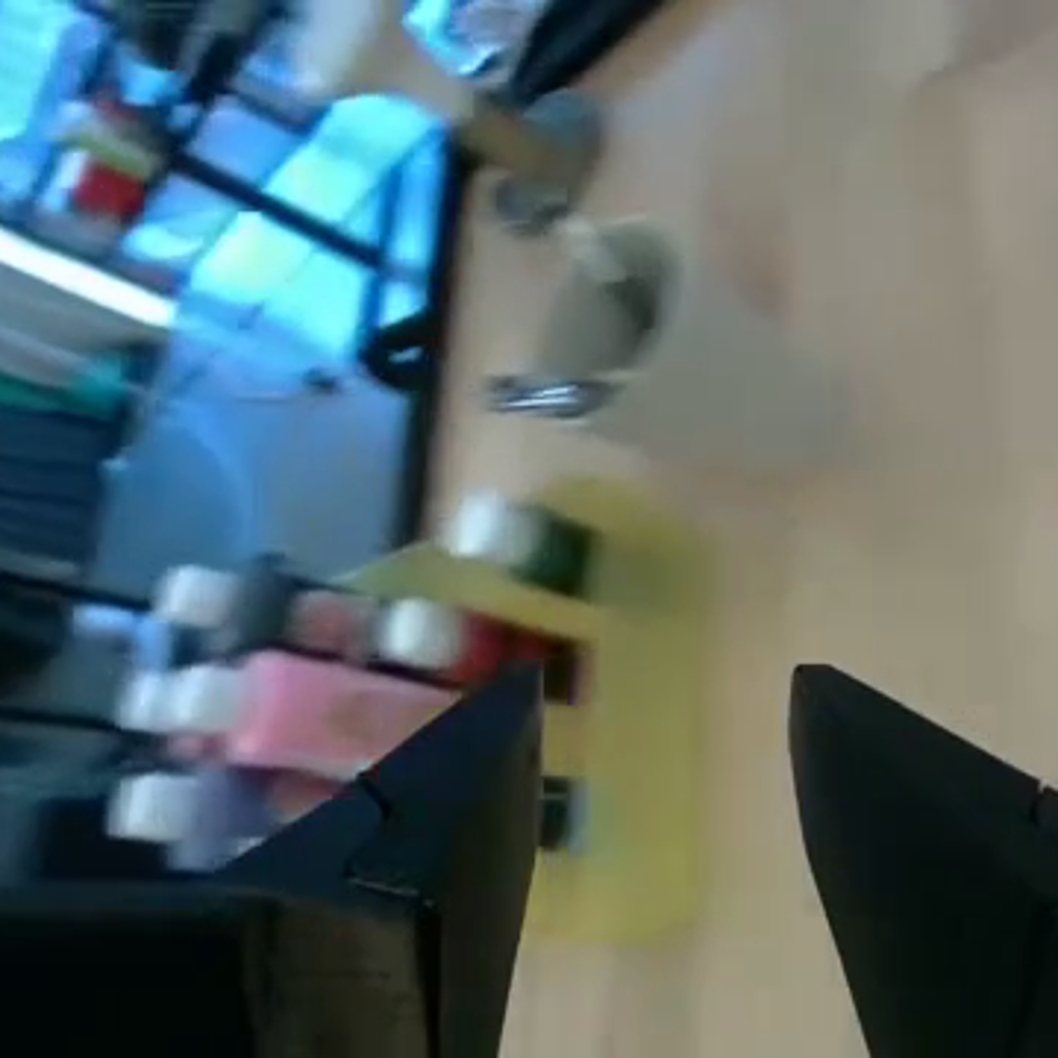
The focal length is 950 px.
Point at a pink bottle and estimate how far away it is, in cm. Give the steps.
Pixel: (327, 715)
Edge pixels: (327, 776), (348, 669)
Apparent size = √((348 - 327)² + (776 - 669)²) = 109 px
Physical size ≈ 4.7 cm
Depth = focal length × physical size / apparent size = 950 × 4.7 / 109 = 41.0 cm
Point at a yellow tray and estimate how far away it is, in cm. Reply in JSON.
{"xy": [615, 886], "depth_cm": 34.1}
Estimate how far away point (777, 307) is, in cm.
43.4
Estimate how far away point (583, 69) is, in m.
0.645
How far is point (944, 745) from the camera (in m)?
0.083
